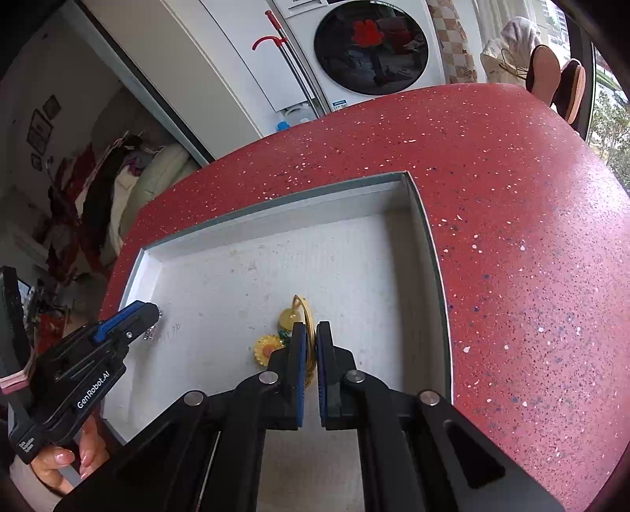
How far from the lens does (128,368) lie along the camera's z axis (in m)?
0.193

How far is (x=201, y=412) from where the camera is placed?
57 millimetres

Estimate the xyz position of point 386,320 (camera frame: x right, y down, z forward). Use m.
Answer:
(0.044, 0.029, 0.131)

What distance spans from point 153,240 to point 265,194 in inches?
8.31

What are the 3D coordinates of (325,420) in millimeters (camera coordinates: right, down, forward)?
(5, 45, 62)

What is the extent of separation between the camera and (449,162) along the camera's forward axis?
167 mm

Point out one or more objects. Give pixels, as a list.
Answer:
- gold bracelet [305, 311]

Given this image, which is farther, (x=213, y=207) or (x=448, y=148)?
(x=213, y=207)

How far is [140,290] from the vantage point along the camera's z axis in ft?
0.748

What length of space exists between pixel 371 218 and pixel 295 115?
1171mm

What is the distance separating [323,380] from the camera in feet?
0.252

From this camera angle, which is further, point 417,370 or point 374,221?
point 374,221

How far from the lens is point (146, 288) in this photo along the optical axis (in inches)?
9.29

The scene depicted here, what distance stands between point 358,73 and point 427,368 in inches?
45.26

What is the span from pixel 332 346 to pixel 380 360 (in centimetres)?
4.4

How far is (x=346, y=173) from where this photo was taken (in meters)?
0.208

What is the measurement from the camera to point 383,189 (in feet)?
0.479

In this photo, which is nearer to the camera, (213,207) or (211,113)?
(213,207)
